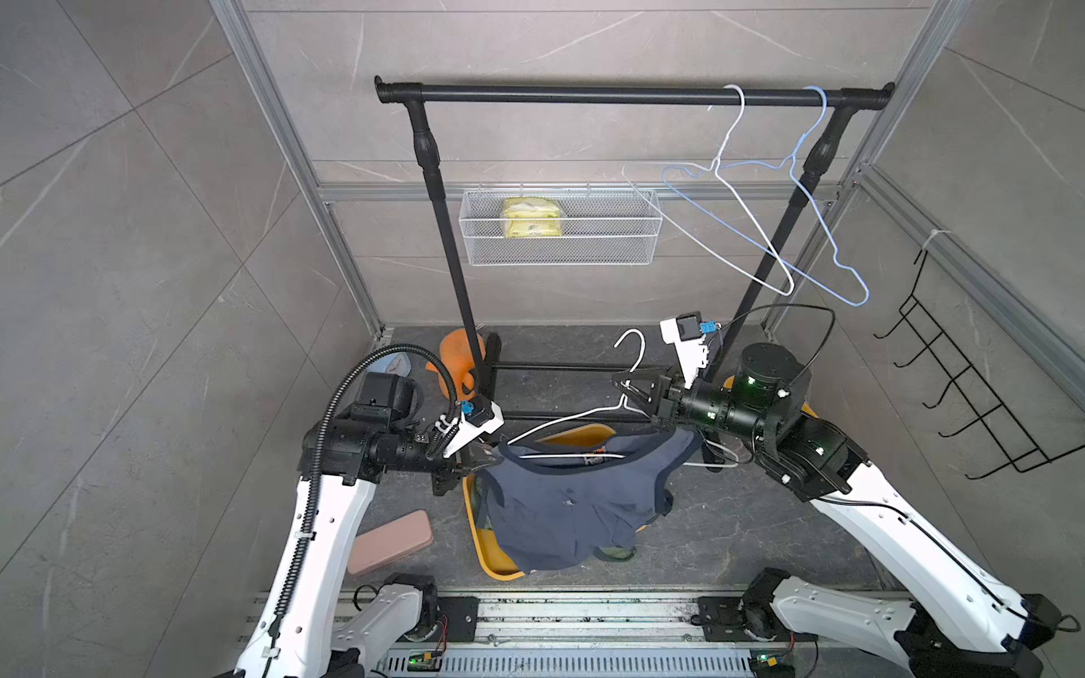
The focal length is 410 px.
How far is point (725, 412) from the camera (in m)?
0.509
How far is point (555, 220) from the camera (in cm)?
90.1
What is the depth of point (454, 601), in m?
0.766
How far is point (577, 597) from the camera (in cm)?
78.5
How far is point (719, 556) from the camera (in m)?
0.827
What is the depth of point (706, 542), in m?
0.842
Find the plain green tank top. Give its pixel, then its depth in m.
(617, 552), 0.765 m
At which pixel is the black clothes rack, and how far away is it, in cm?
(820, 156), 57.7 cm
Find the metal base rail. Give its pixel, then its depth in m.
(516, 637), 0.746 m
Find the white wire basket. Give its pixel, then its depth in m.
(521, 226), 0.879 m
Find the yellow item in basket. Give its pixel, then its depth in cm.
(525, 217), 88.7 cm
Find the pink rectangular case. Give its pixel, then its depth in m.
(370, 548), 0.839 m
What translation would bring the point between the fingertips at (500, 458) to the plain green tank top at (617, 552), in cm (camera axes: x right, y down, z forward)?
20.1, 20.5, 12.9
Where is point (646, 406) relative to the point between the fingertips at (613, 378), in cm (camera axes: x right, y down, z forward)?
4.0, 3.6, -2.9
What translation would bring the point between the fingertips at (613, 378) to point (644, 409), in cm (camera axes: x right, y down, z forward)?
3.8, 4.0, -3.0
